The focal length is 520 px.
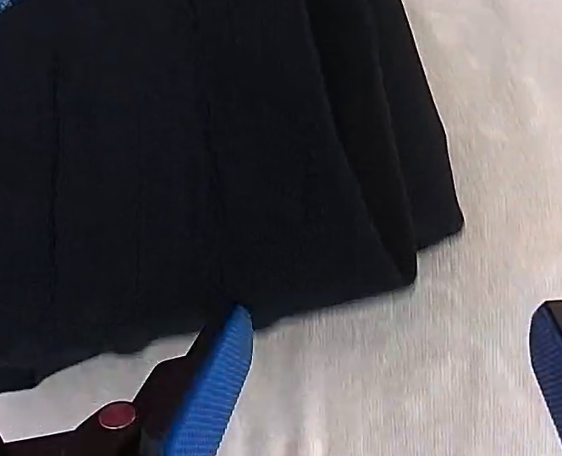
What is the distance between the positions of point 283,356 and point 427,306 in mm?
61

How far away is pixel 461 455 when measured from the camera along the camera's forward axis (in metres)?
0.179

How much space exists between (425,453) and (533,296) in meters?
0.074

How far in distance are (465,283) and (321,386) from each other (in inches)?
2.71

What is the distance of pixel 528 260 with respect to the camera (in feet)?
0.557

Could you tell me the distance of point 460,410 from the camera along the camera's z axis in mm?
179

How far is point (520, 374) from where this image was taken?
16.9 centimetres

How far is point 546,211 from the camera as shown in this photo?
0.549 ft

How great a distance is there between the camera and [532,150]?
0.559 ft

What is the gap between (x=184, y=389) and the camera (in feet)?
0.309

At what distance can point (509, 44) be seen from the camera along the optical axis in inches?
6.91

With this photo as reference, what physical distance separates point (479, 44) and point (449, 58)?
13 millimetres

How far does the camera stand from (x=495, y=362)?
17.4cm

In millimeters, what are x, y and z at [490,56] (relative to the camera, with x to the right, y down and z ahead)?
(78, -66, 179)

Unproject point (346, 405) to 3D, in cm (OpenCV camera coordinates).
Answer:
(2.3, 7.0, 19.5)

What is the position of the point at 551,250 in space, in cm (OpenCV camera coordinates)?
(9.4, 0.9, 16.6)
